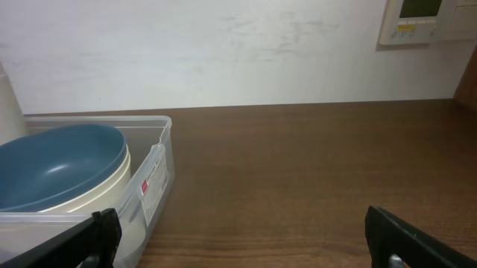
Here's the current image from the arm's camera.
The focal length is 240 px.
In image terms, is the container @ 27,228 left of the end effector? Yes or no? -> yes
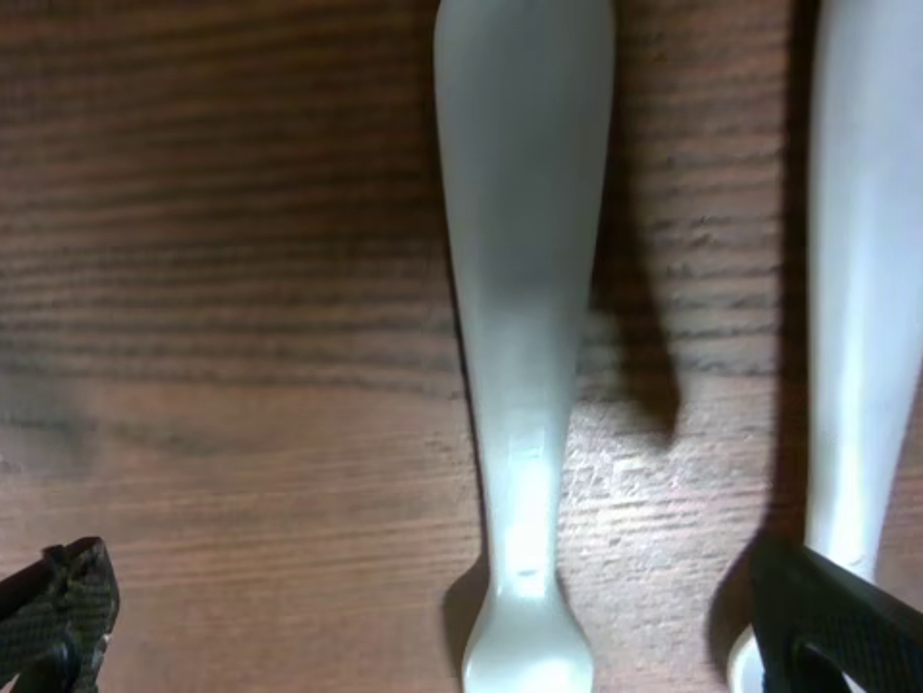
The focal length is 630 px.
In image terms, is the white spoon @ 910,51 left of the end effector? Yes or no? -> no
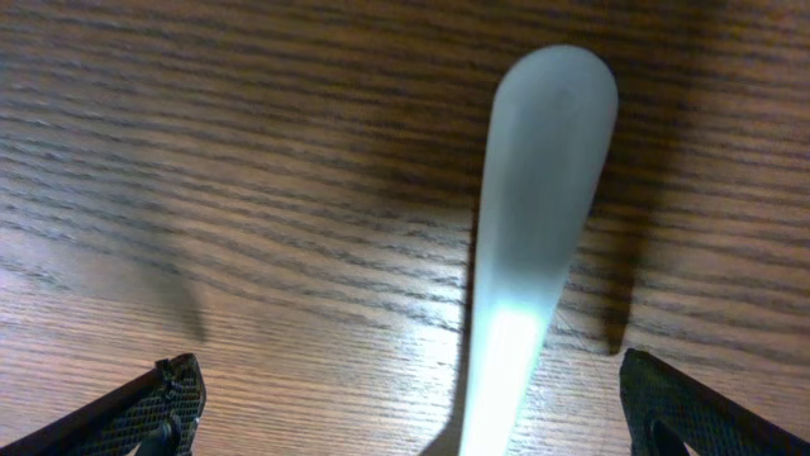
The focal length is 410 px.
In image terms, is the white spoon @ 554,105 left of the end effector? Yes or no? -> no
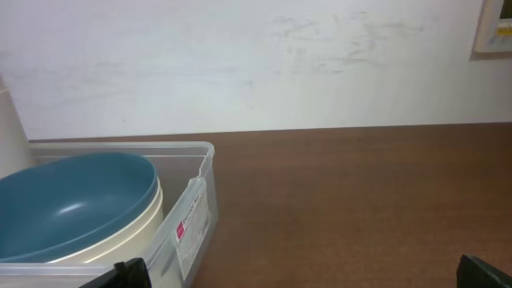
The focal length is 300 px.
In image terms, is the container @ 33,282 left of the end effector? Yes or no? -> yes
